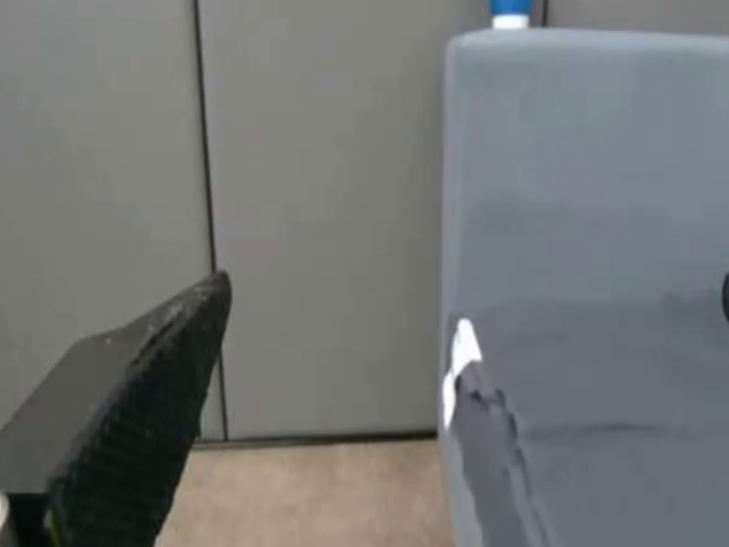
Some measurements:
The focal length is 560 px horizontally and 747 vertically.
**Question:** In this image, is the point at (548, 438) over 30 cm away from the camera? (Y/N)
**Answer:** Y

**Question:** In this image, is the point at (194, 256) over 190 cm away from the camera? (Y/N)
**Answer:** N

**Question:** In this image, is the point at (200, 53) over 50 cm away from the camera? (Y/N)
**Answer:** Y

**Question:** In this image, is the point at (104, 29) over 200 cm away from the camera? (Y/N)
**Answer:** N

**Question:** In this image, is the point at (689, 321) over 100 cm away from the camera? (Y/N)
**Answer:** N

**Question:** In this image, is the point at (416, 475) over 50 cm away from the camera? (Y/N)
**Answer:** Y

